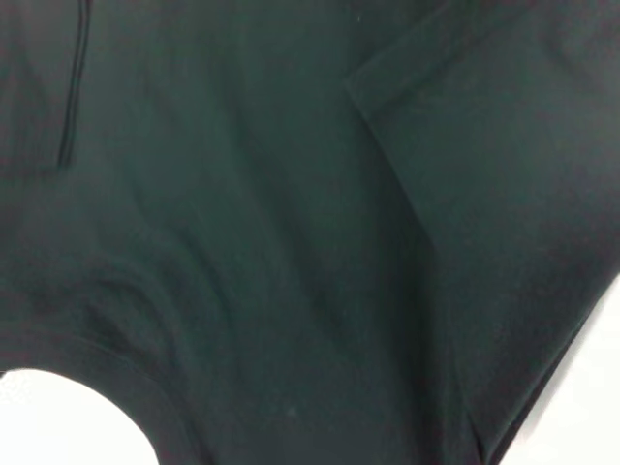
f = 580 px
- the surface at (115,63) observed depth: 368 millimeters
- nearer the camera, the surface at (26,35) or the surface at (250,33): the surface at (250,33)
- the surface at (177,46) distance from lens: 339 millimeters
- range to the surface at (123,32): 366 millimeters
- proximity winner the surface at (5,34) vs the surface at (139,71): the surface at (139,71)
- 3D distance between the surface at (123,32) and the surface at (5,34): 125 millimeters
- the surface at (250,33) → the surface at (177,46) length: 51 millimeters
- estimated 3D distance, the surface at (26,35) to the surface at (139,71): 122 millimeters
